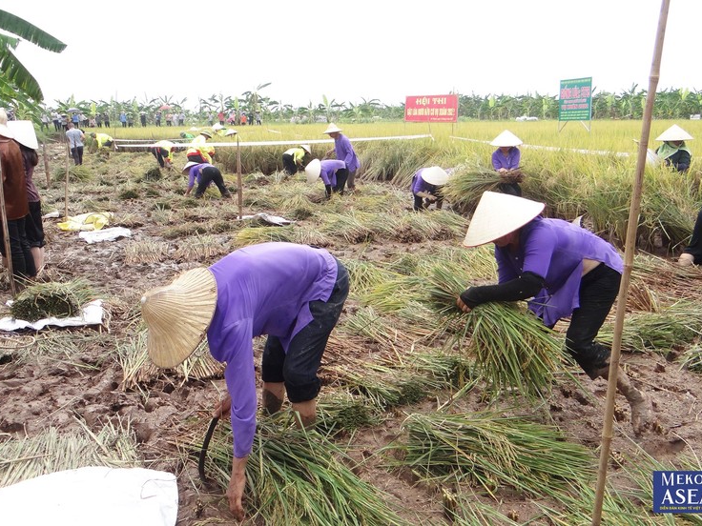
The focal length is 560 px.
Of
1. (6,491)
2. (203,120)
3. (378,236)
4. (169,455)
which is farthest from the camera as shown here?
(203,120)

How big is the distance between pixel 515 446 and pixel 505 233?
2.92 ft

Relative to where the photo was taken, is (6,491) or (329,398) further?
(329,398)

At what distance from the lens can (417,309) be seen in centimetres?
381

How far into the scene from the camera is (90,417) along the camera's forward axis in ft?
9.03

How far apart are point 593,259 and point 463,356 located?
0.93 meters

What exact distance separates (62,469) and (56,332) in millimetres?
1717

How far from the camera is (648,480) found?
2.18 metres

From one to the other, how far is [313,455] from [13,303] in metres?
2.76

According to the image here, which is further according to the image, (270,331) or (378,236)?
(378,236)

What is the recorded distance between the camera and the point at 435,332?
3.35 m

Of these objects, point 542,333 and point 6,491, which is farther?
point 542,333

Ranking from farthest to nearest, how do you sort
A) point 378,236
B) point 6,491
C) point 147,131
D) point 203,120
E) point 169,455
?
point 203,120 > point 147,131 > point 378,236 > point 169,455 > point 6,491

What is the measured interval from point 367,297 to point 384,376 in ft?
4.00

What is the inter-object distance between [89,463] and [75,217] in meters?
6.00

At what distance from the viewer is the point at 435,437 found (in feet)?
8.03

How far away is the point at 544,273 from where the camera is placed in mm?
2382

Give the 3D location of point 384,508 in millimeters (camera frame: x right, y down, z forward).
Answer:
(126, 913, 2080)

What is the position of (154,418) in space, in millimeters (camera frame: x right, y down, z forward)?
(-982, 781, 2804)

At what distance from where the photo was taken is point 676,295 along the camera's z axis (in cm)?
422

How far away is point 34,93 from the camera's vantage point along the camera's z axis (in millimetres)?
6867

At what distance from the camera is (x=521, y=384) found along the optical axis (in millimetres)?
2525

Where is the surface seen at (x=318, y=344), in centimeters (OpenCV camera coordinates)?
(-13, 33, 226)
